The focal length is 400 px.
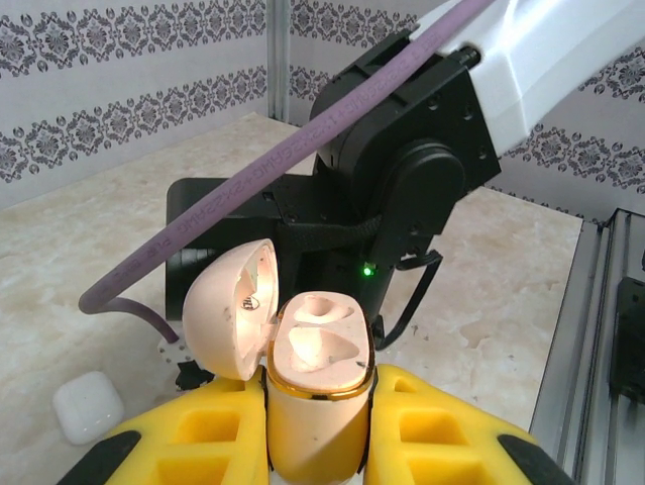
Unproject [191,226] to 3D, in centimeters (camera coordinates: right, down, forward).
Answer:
(-4.1, -0.5, 12.3)

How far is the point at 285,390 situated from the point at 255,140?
2.574ft

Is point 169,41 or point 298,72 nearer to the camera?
point 169,41

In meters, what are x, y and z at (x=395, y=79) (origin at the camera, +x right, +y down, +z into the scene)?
(0.025, -0.055, 0.134)

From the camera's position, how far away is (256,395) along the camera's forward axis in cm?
7.4

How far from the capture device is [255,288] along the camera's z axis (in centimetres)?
10.7

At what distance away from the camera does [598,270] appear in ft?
1.802

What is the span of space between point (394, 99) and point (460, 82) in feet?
0.083

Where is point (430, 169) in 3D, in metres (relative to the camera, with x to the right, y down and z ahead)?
(0.040, -0.027, 0.150)

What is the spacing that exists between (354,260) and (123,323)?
1.074ft

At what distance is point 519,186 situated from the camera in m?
0.746

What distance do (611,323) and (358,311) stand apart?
48.8cm

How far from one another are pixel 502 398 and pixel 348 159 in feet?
1.041

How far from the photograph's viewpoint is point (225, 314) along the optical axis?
7.2cm

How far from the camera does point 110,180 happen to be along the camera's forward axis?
2.119ft

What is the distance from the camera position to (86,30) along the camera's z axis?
0.571 metres

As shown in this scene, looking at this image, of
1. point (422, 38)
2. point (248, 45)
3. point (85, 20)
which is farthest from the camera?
point (248, 45)

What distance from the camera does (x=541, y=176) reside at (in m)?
0.717

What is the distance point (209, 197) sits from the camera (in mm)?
123

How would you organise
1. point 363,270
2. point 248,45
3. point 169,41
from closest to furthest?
1. point 363,270
2. point 169,41
3. point 248,45

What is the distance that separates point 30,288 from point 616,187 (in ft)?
2.817

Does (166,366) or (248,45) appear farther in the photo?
(248,45)

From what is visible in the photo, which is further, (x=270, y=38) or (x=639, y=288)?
(x=270, y=38)
